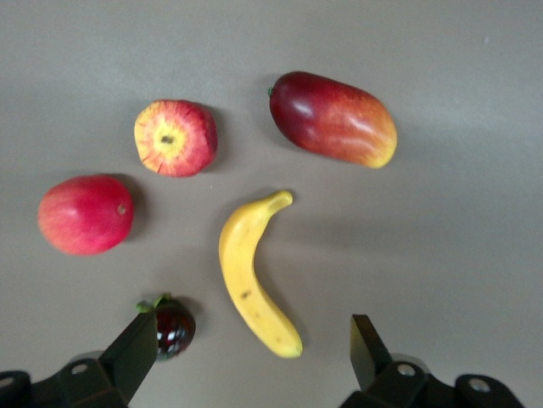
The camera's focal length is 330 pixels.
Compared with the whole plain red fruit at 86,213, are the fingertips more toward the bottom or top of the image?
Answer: bottom
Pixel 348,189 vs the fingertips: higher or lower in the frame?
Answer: higher
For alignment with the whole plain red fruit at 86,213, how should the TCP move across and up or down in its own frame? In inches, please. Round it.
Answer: left 6, up 2
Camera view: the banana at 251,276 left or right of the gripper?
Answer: left
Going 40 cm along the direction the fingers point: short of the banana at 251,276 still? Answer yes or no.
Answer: no
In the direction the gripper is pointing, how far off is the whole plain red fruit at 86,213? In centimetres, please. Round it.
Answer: 12
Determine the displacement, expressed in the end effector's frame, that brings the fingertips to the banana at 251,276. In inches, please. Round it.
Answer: left 1, down 1, forward 7
